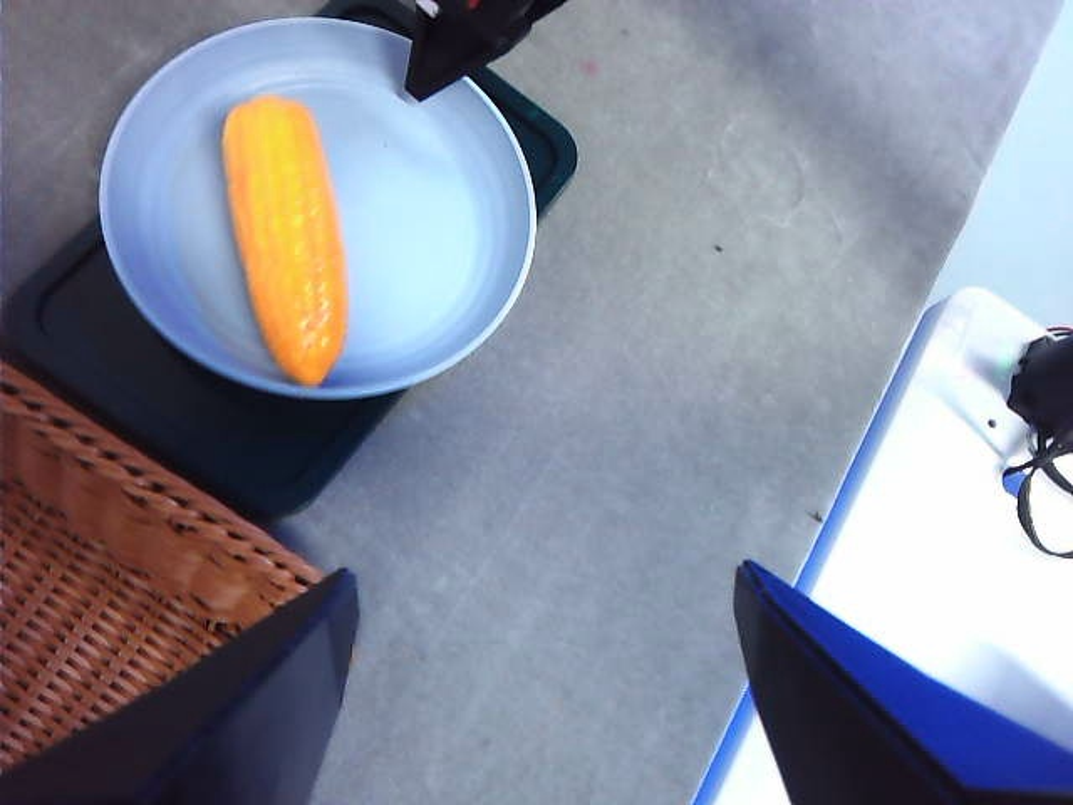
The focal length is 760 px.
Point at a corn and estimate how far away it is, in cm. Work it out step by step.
Location: (287, 237)
Opposite edges: (260, 95), (317, 385)
Size in the image = sqrt((317 - 260)^2 + (385 - 95)^2) = 296 px
Real size: about 14.7 cm
Depth = focal length * real size / size in the image = 760 * 14.7 / 296 = 37.7 cm
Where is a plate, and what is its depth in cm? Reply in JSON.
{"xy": [436, 218], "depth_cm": 41.0}
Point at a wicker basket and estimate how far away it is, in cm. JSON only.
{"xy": [101, 589], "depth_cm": 32.1}
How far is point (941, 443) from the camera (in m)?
0.447
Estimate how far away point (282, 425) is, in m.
0.363
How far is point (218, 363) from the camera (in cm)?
34.2
